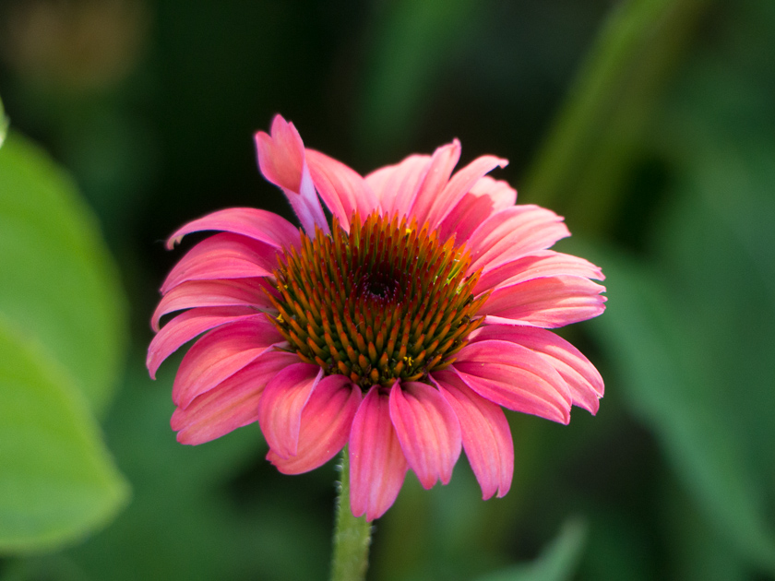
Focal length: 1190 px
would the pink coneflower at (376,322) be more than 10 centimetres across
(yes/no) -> No.
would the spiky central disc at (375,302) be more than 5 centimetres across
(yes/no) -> No.
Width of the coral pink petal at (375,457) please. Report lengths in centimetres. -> 0.8
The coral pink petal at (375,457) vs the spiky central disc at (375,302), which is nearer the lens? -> coral pink petal
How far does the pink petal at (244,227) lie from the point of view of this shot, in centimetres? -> 20.0
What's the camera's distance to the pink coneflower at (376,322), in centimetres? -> 20.0
